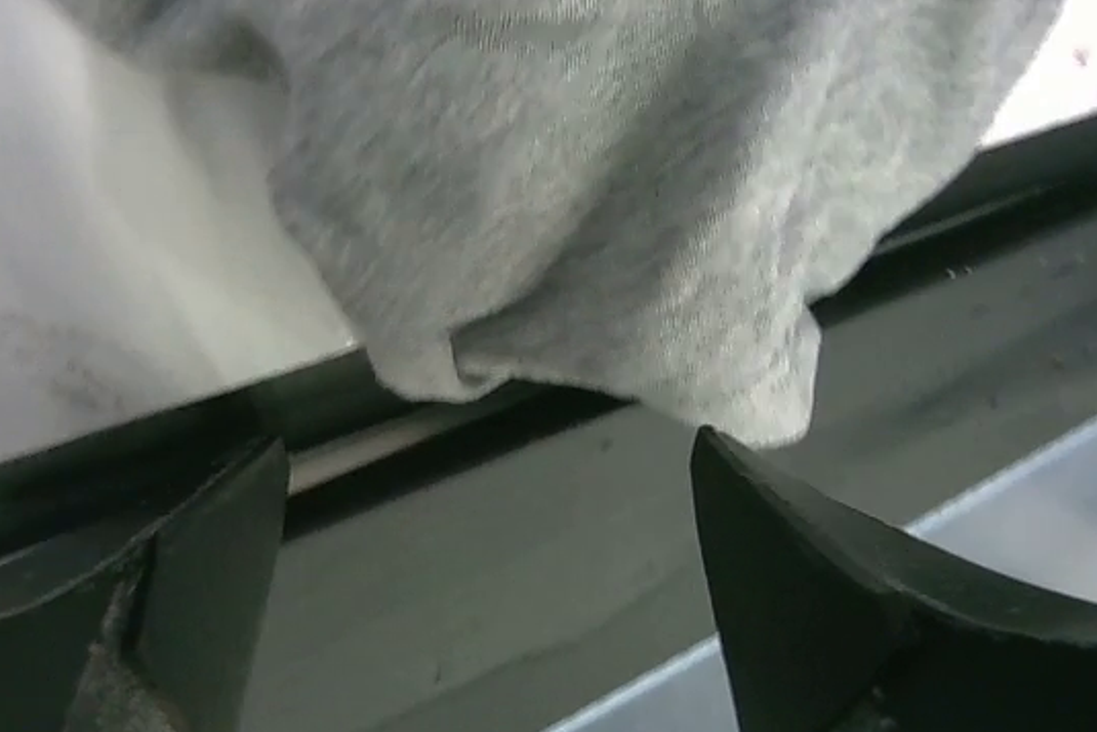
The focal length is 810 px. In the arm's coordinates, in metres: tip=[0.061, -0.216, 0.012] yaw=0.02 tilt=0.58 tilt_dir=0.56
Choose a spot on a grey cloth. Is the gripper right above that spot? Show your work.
Grey cloth: at (620, 105)
Where the gripper would land: (465, 433)
Offset right in the picture ≈ 0.027 m
Offset up in the picture ≈ 0.060 m
Picture right, in the arm's axes = (cos(yaw), sin(yaw)) = (cos(0.02), sin(0.02)) = (1.000, 0.020)
Picture up, in the arm's axes = (-sin(yaw), cos(yaw)) = (-0.020, 1.000)
Move = offset right * picture right + offset up * picture up = 0.027 * (1.000, 0.020) + 0.060 * (-0.020, 1.000) = (0.026, 0.061) m
Goal = tip + move = (0.061, -0.216) + (0.026, 0.061) = (0.087, -0.155) m
Distance to move = sqrt(0.026^2 + 0.061^2) = 0.066 m
Lined up (within 0.02 m)? 0.066 >= 0.02, so no
